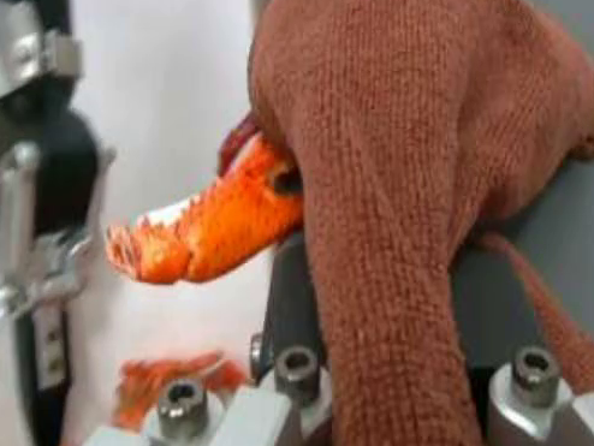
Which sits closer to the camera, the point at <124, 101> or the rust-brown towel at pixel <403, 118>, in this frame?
Depth-wise, of the point at <124, 101> and the rust-brown towel at pixel <403, 118>, the nearer is the rust-brown towel at pixel <403, 118>.
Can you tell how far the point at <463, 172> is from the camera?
From where the picture was taken, the point at <463, 172> is about 13.2 centimetres away.
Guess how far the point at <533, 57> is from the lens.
The distance from the camera to the point at <533, 57> is 15.8 centimetres.
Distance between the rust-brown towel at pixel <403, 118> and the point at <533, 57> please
The vector from the rust-brown towel at pixel <403, 118> to the point at <533, 57> has a length of 6.0 centimetres.
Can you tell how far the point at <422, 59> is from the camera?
The point at <422, 59> is at a depth of 13.0 centimetres.
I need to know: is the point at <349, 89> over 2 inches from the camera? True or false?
true
